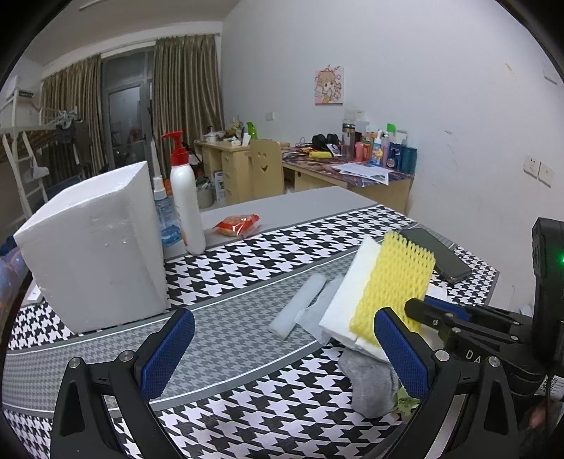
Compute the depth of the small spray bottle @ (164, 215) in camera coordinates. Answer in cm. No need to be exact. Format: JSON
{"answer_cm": 34}

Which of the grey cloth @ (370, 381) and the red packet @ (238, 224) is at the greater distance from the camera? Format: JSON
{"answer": "red packet"}

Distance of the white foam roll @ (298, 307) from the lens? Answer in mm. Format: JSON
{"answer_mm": 241}

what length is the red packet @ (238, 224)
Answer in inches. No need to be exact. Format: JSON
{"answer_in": 3}

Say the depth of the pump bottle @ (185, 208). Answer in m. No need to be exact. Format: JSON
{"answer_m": 0.30}

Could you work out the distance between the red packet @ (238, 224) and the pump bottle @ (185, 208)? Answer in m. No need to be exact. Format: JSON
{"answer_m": 0.11}

